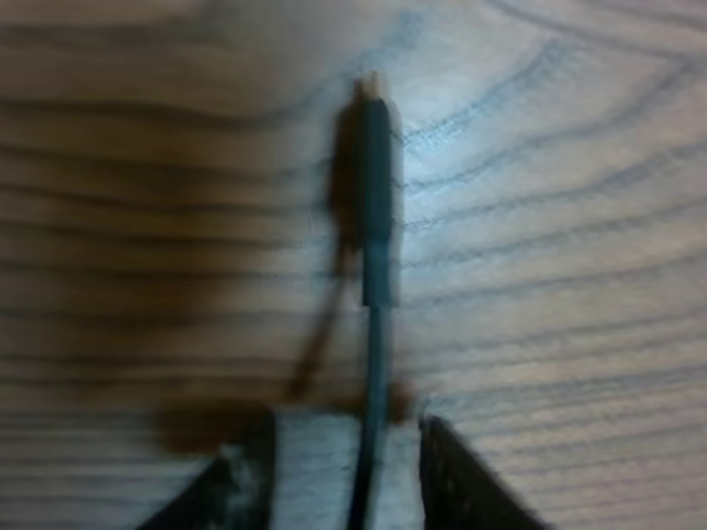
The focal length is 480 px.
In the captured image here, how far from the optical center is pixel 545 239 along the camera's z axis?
102 millimetres

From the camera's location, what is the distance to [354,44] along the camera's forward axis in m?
0.088

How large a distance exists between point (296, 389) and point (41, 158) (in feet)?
0.206

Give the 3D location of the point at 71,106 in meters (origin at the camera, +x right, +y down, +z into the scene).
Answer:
(-0.048, -0.027, 0.081)

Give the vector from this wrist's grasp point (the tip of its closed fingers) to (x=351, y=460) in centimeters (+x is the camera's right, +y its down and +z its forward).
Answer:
(0.0, 0.8, 0.8)

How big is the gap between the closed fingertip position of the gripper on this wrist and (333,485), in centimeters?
1.7

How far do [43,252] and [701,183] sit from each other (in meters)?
0.136

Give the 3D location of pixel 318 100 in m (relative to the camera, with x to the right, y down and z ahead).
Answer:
(-0.006, -0.030, 0.089)

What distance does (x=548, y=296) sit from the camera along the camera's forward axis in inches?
4.12

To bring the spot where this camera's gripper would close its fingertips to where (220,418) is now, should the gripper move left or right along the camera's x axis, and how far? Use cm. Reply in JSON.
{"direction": "left", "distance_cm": 2.6}

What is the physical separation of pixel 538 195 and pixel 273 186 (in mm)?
54

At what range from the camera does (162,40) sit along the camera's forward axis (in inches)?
3.23

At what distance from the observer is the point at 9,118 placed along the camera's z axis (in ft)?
0.262

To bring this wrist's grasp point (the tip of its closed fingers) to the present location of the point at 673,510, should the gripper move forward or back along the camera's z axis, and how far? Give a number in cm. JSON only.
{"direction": "forward", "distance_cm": 2.8}

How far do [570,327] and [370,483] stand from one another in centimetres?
5.6

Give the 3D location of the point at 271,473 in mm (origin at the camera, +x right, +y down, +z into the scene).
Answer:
(-15, 39, 89)

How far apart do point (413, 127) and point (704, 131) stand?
67 mm

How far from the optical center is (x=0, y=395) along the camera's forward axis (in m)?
0.088

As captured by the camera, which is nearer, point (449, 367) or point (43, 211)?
point (43, 211)

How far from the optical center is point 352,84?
8.9cm

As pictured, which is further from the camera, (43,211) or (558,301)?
(558,301)

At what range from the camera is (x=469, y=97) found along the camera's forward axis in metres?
0.093

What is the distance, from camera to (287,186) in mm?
90

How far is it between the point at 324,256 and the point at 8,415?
2.63 inches
